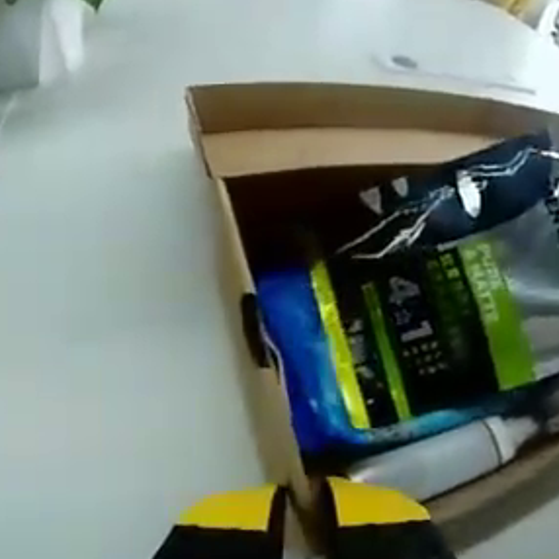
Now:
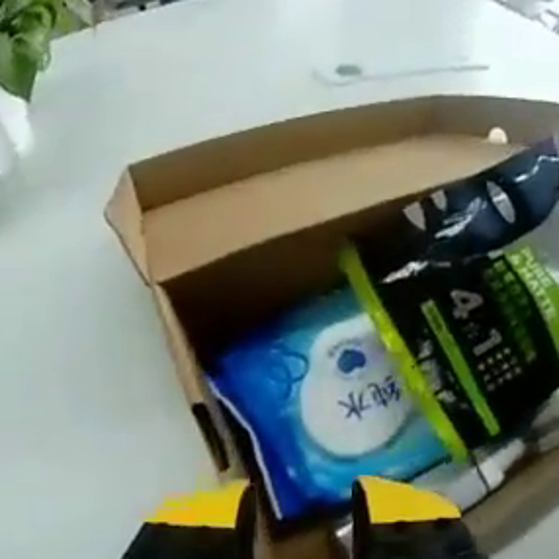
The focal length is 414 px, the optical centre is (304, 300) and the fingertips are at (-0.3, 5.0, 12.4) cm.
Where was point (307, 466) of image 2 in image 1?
[326, 404]
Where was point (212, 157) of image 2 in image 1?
[272, 99]
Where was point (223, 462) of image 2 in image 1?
[262, 361]
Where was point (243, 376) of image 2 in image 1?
[274, 301]
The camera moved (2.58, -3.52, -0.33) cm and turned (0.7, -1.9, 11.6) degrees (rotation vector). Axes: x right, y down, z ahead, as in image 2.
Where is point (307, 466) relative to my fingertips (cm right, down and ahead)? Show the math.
Match in image 1: (326, 404)
Lens distortion: too large to triangulate
Depth ≈ 19.1 cm
Right of the camera ≈ 0.2 cm
Down from the camera ≈ 8.1 cm
From the fingertips = (right, down, depth) - fingertips = (0.2, 8.1, 19.1) - (-0.3, 5.0, 12.4) = (0.5, 3.1, 6.7) cm
Between the fingers? no
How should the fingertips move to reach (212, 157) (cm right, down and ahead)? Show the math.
Match in image 1: (272, 99)
Lens distortion: too large to triangulate
Depth ≈ 31.1 cm
Right of the camera ≈ -7.3 cm
Down from the camera ≈ -11.4 cm
From the fingertips = (right, down, depth) - fingertips = (-7.3, -11.4, 31.1) - (-0.3, 5.0, 12.4) = (-7.0, -16.4, 18.7) cm
Between the fingers? no
